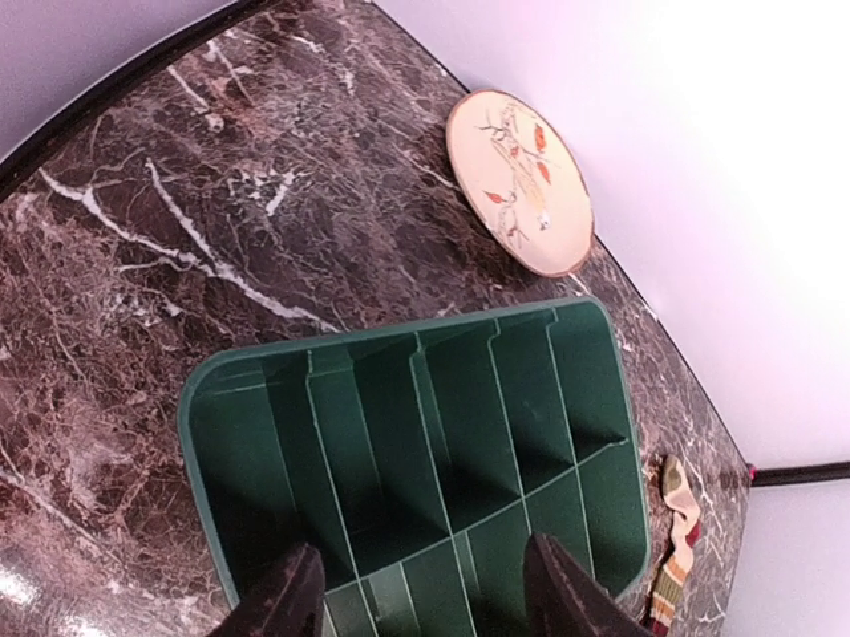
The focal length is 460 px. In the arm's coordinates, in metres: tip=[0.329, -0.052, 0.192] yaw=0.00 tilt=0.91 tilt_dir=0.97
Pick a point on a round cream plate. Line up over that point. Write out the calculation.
Round cream plate: at (518, 173)
Where the gripper would land: (237, 491)
Gap right in the image ≈ 0.238 m
Gap up in the image ≈ 0.286 m
Image right, in the arm's axes = (cos(yaw), sin(yaw)) = (cos(0.00), sin(0.00)) = (1.000, 0.000)
Image up, in the arm's axes = (-sin(yaw), cos(yaw)) = (0.000, 1.000)
Move = gap right · image right + gap up · image up = 0.238 · (1.000, 0.000) + 0.286 · (0.000, 1.000) = (0.238, 0.286) m
Target = tip + move = (0.329, -0.052) + (0.238, 0.286) = (0.567, 0.234) m
Distance to move = √(0.238² + 0.286²) = 0.372 m
Lined up to begin with (within 0.02 m)? 0.372 ≥ 0.02, so no
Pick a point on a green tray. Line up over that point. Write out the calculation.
Green tray: at (412, 450)
Where the gripper would land: (237, 491)
Gap right in the image ≈ 0.085 m
Gap up in the image ≈ 0.026 m
Image right, in the arm's axes = (cos(yaw), sin(yaw)) = (cos(0.00), sin(0.00)) = (1.000, 0.000)
Image up, in the arm's axes = (-sin(yaw), cos(yaw)) = (0.000, 1.000)
Move = gap right · image right + gap up · image up = 0.085 · (1.000, 0.000) + 0.026 · (0.000, 1.000) = (0.085, 0.026) m
Target = tip + move = (0.329, -0.052) + (0.085, 0.026) = (0.414, -0.026) m
Distance to move = √(0.085² + 0.026²) = 0.089 m
Lined up to begin with (within 0.02 m)? 0.089 ≥ 0.02, so no
